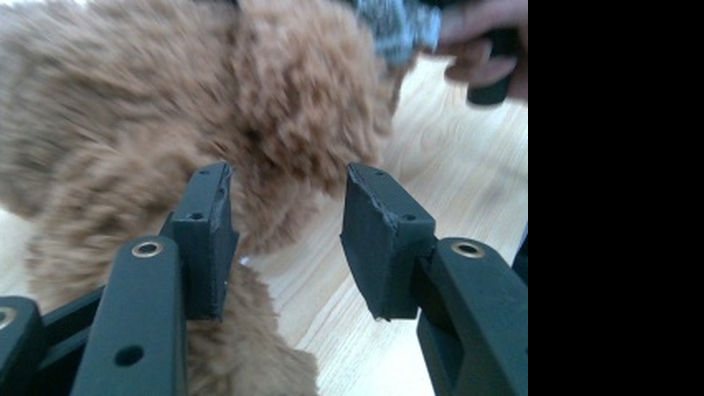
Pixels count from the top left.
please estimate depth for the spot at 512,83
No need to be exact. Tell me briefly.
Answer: Roughly 23 centimeters from the viewpoint.
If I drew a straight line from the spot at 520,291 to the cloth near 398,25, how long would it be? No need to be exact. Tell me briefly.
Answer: ~15 centimeters
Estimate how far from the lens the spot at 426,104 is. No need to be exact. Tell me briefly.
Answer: 36 centimeters or so.
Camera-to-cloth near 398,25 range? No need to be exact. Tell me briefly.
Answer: 17 centimeters.
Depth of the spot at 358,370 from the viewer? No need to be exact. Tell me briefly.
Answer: Close to 19 centimeters.
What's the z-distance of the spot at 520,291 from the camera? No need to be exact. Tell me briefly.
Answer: The camera is 6 centimeters from the spot at 520,291.
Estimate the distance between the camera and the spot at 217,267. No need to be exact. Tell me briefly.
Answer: Approximately 8 centimeters.
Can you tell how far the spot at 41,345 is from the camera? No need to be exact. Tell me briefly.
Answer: Estimated at 6 centimeters.
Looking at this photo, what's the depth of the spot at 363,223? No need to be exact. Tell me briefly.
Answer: The depth is 9 centimeters.
